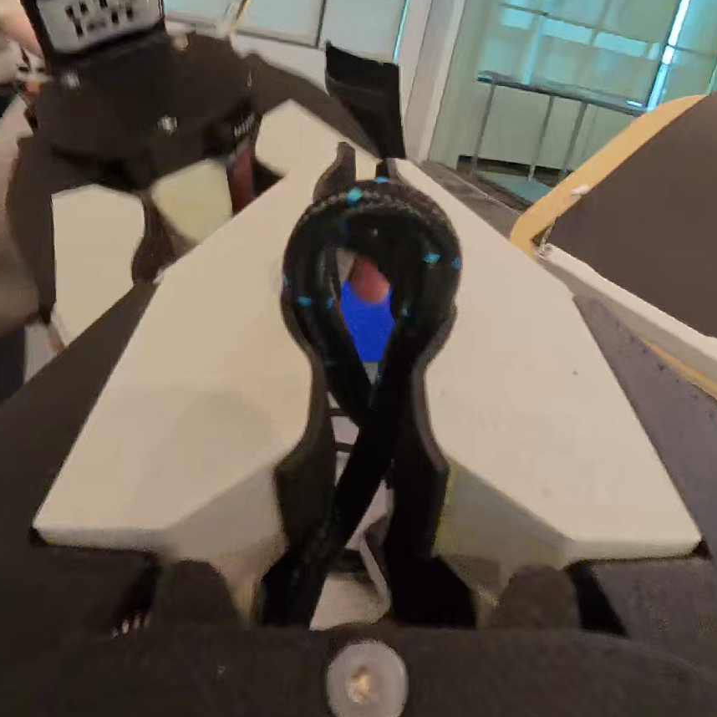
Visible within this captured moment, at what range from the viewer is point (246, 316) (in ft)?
0.295

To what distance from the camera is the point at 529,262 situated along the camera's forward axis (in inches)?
3.90

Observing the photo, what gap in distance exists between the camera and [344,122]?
0.213m

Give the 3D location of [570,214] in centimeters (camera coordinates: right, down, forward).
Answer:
(18.0, -12.7, 55.5)

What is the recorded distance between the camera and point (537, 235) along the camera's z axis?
0.564 meters

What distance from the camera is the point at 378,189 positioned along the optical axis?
0.300 ft

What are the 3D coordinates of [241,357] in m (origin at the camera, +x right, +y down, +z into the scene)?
(-0.014, -0.001, 0.085)

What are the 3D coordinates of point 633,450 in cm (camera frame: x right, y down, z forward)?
(2.9, 0.9, 7.5)

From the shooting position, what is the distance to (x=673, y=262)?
0.472 meters

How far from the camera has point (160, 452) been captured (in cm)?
7.5

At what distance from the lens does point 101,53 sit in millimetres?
222

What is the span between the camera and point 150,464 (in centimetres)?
7.4
